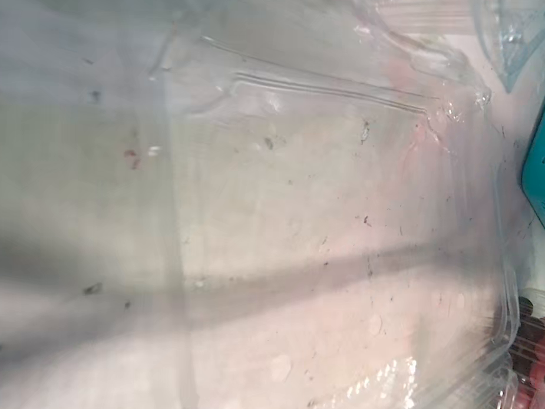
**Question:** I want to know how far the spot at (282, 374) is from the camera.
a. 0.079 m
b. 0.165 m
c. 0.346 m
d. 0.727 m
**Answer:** b.

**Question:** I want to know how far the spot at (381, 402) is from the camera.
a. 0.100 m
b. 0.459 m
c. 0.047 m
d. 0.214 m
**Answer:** d.

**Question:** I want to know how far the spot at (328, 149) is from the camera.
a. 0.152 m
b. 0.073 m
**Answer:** a.

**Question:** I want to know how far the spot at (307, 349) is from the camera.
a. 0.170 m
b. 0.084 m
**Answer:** a.

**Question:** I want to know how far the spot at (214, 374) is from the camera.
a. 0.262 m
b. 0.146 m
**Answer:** b.

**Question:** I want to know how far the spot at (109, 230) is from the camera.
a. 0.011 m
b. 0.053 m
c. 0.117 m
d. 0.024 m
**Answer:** c.

